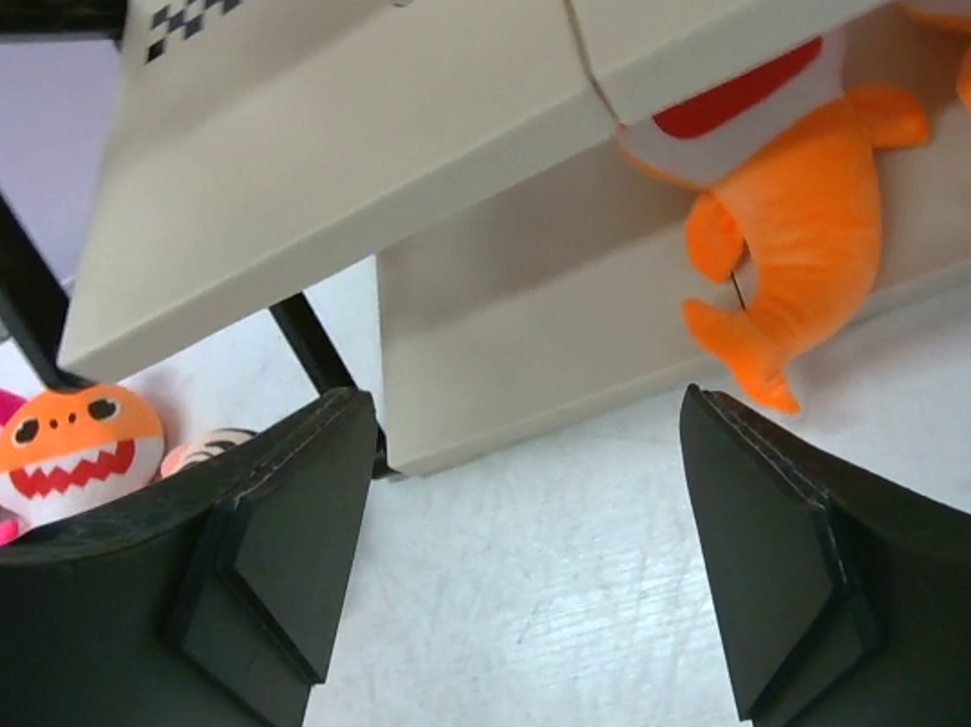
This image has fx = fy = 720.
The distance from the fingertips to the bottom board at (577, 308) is 26.3 cm.
